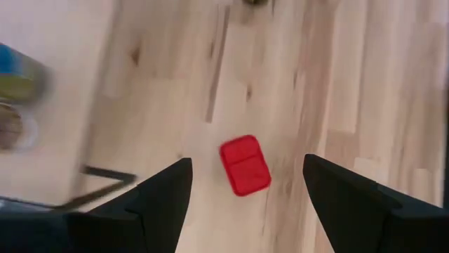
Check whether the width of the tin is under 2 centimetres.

No.

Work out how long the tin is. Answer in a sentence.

My estimate is 6.5 centimetres.

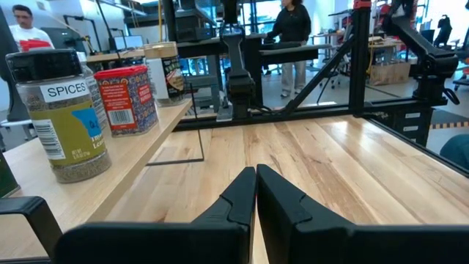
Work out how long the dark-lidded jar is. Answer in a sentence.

My estimate is 11.0 centimetres.

